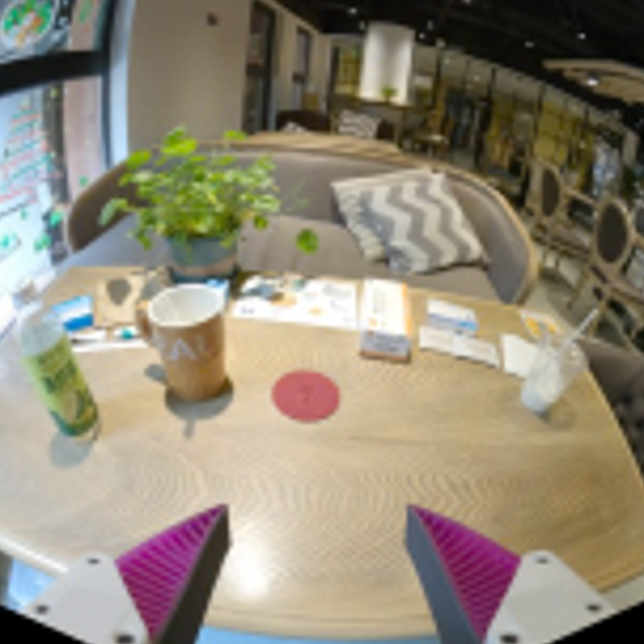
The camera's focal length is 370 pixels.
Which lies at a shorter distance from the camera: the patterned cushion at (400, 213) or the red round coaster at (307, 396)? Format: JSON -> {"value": "red round coaster"}
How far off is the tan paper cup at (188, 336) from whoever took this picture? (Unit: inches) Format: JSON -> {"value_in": 15.2}
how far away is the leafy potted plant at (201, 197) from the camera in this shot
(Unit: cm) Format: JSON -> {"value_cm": 54.0}
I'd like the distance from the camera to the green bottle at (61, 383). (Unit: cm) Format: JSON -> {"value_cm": 32.5}
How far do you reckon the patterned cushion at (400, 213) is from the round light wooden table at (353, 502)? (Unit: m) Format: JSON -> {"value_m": 1.149}
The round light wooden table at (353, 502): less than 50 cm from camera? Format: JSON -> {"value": true}
